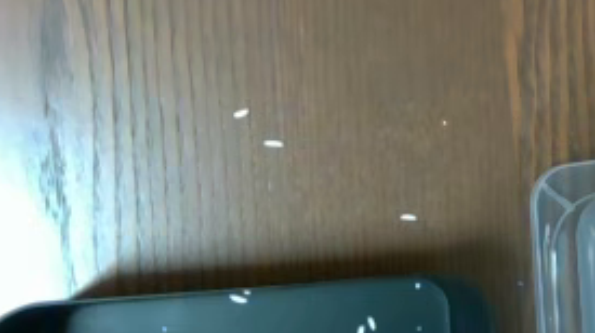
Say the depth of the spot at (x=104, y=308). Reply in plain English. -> It's 310 millimetres away.
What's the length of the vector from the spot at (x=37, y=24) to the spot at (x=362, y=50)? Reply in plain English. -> They're about 132 millimetres apart.
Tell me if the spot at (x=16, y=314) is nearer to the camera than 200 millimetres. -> no
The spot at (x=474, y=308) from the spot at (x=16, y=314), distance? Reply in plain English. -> My estimate is 182 millimetres.
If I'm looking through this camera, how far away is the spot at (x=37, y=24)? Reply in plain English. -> I'd estimate 311 millimetres.
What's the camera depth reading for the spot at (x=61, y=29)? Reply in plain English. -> It's 311 millimetres away.
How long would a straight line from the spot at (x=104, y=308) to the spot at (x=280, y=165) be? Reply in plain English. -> Roughly 91 millimetres.
